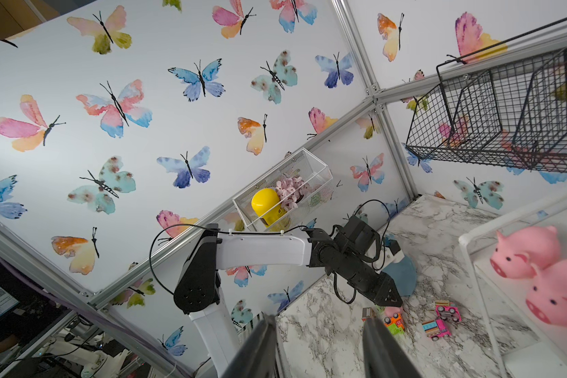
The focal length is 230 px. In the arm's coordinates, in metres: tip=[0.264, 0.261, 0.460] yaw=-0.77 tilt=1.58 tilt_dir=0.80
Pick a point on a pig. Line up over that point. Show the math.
Pig: pixel (533, 243)
Where the gripper would land: below the image
Gap right in the image: about 0.141 m
Gap up in the image: about 0.086 m
Image right, in the arm's axes = (cos(yaw), sin(yaw)) = (cos(-0.77), sin(-0.77)) = (0.718, -0.696)
Image up, in the arm's axes = (-sin(yaw), cos(yaw)) = (0.696, 0.718)
Move = gap right * image right + gap up * image up = 0.141 * (0.718, -0.696) + 0.086 * (0.696, 0.718) = (0.161, -0.036) m
Goal = tip + move = (0.264, 0.261) + (0.161, -0.036) = (0.425, 0.225) m
Distance to move = sqrt(0.161^2 + (-0.036)^2) = 0.165 m
Lined up to begin with (within 0.02 m)? 0.165 >= 0.02, so no
